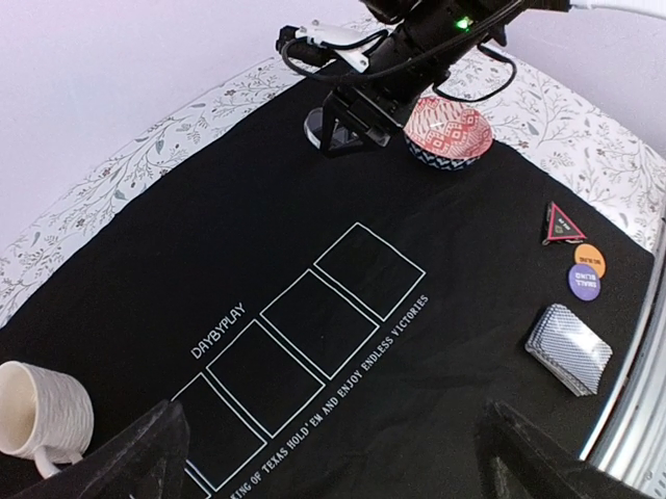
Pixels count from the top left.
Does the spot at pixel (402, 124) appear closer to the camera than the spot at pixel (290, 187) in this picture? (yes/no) Yes.
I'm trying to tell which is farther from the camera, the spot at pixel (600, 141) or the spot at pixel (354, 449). For the spot at pixel (600, 141) versus the spot at pixel (354, 449), the deeper object is the spot at pixel (600, 141).
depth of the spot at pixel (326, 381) In this image, the depth of the spot at pixel (326, 381) is roughly 12.2 inches.
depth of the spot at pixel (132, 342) Relative to the camera, the spot at pixel (132, 342) sits at a depth of 13.0 inches.
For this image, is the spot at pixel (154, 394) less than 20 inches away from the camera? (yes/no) Yes.
